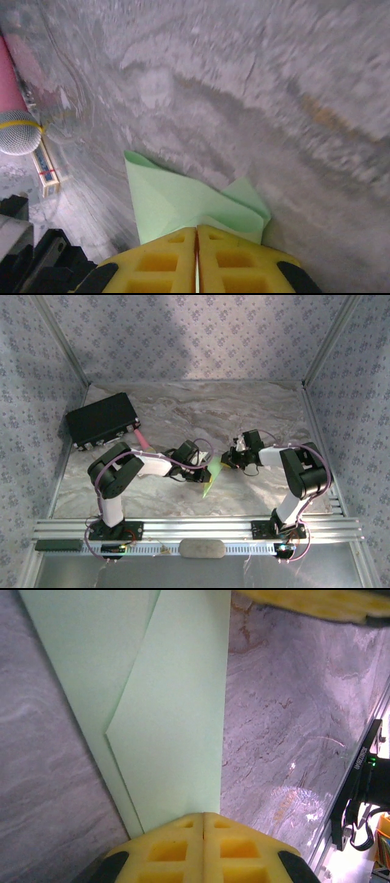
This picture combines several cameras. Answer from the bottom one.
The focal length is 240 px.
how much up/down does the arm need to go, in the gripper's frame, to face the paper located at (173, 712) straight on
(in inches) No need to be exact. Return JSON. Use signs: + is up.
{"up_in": 2}
